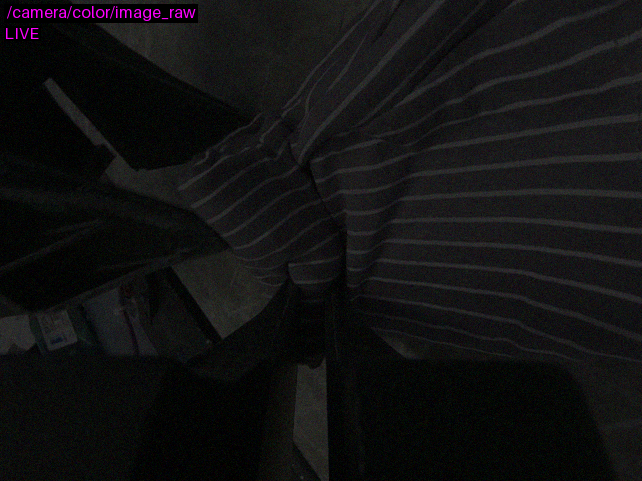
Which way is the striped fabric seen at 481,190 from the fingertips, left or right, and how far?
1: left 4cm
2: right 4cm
2
